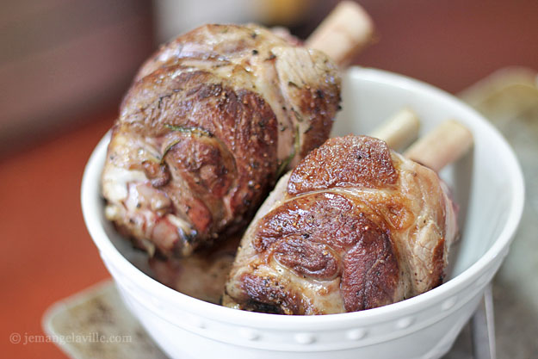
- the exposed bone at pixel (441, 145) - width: 19 millimeters
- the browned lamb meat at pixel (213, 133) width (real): 79 millimeters
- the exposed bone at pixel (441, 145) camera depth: 441 millimeters
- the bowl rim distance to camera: 346 millimeters
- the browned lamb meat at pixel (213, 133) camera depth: 400 millimeters
